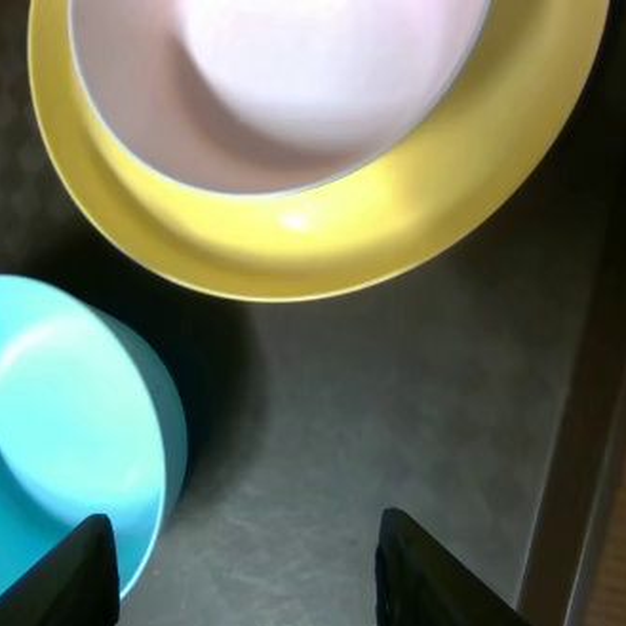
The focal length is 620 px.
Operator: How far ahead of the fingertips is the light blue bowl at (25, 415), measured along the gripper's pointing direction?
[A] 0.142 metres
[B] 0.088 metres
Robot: [A]
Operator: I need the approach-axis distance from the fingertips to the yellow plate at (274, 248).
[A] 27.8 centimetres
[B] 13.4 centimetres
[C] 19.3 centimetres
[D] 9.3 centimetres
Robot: [B]
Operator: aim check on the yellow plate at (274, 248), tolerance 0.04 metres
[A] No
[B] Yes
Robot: [B]
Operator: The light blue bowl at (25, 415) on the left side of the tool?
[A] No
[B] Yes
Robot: [B]
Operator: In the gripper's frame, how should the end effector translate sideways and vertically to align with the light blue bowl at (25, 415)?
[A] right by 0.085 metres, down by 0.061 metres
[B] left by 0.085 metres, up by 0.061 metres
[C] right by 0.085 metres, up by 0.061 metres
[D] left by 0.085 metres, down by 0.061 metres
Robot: [D]
